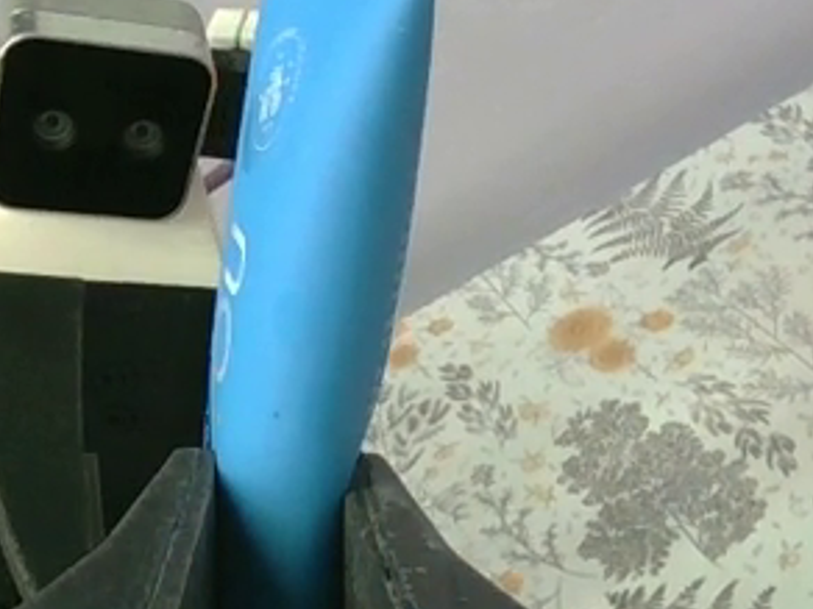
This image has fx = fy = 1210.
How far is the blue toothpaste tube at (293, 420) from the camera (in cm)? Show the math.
Actual span: about 1.6 cm
Opposite edges: (210, 411), (365, 428)
Span in the image = sqrt((365 - 210)^2 + (428 - 411)^2) = 156 px
Depth = focal length * actual span / span in the image = 1210 * 1.6 / 156 = 12.4 cm
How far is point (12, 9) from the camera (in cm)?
23.1
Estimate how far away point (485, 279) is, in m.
0.933
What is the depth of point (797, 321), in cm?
74.3
